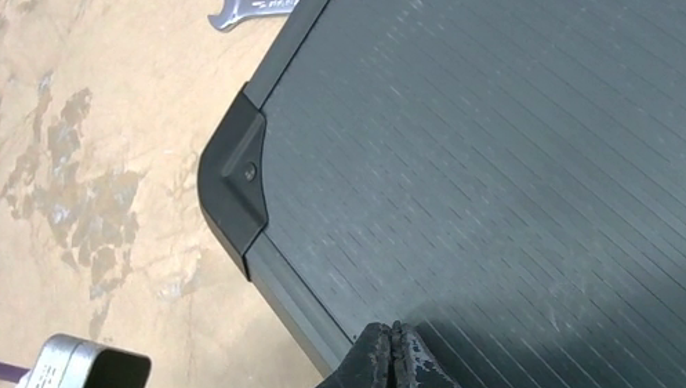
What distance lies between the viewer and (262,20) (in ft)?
1.11

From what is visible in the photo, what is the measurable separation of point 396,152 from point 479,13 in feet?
0.13

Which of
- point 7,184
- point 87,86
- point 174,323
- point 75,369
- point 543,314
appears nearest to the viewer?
point 543,314

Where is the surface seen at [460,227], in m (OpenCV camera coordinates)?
(0.028, 0.008, 0.139)

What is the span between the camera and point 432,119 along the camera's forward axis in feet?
0.48

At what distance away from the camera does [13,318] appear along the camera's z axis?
1.527 ft

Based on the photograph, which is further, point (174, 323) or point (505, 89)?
point (174, 323)

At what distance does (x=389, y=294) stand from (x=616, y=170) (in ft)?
0.20

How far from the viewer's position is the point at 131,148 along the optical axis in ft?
1.30

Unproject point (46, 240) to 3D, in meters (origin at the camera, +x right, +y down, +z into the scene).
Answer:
(-0.211, 0.034, 0.447)

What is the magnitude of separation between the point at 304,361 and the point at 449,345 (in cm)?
17.1

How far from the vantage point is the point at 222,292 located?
0.33m

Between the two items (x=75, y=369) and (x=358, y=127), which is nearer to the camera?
(x=358, y=127)

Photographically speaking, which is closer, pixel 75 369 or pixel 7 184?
pixel 75 369

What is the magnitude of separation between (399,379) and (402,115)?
0.233 ft

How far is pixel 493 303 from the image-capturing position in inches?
5.17

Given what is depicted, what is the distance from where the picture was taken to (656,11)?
0.12 m

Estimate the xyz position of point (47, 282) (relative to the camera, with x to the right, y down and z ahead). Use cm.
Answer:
(-20.9, 6.4, 44.2)

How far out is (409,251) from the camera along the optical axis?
0.15 m

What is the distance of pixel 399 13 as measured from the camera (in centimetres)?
15.7

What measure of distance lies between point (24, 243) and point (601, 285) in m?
0.45

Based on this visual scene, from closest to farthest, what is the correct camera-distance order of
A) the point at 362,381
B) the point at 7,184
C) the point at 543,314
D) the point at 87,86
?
the point at 362,381, the point at 543,314, the point at 87,86, the point at 7,184
